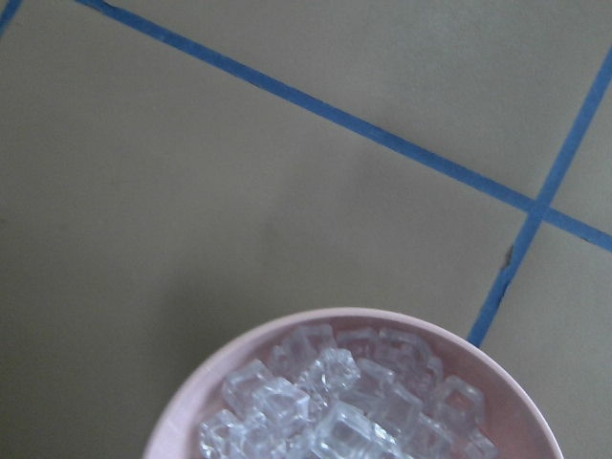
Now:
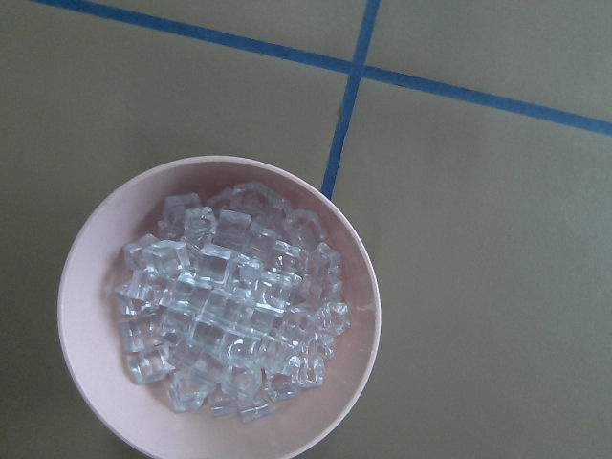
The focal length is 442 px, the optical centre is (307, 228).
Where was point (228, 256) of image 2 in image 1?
[362, 425]
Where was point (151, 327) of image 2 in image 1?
out of view
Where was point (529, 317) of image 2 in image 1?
out of view
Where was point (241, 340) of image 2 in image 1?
out of view
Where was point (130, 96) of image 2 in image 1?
[265, 179]
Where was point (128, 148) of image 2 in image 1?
[247, 239]
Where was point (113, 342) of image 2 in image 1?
out of view
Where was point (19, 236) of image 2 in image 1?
[91, 311]
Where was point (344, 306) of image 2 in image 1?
out of view
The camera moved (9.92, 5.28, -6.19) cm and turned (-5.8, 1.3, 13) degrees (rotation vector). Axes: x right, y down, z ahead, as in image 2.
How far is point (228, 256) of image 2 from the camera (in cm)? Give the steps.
Same point in image 1: (362, 425)
Lens distortion: small
Corrected for the turn = (362, 425) rotated by (5.8, -1.3, -13) degrees = (386, 358)
Disparity in x = 386 - 228 = 158 px
Pixels from centre = 386 - 307 = 79 px
Depth = (focal length * move right - pixels from centre * move ahead) / disparity = (442 * 9.92 - 79 * (-6.19)) / 158 = (4384.64 - (-489.01)) / 158 = 4873.65 / 158 = 30.8 cm
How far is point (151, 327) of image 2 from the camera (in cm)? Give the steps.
Same point in image 1: out of view, so can't triangulate
Estimated depth ≈ 32.7 cm
